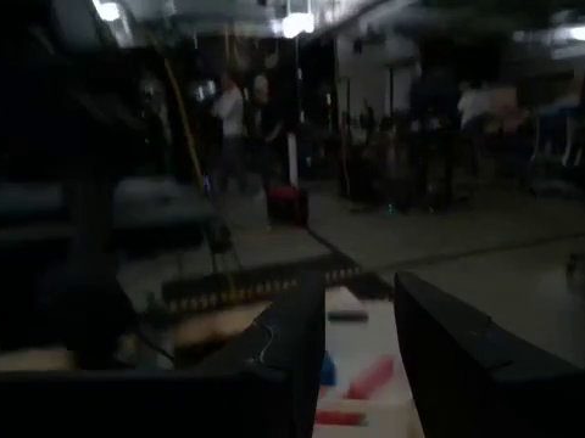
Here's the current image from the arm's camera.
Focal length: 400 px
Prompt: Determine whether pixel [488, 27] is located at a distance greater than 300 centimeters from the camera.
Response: Yep

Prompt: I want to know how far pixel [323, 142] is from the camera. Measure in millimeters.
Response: 5004 millimeters

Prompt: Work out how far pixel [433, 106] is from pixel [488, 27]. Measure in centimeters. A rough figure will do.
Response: 110 centimeters

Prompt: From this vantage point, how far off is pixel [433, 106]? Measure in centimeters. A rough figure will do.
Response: 467 centimeters

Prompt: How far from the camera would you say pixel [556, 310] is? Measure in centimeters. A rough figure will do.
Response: 228 centimeters

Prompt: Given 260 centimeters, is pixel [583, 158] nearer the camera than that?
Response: Nope

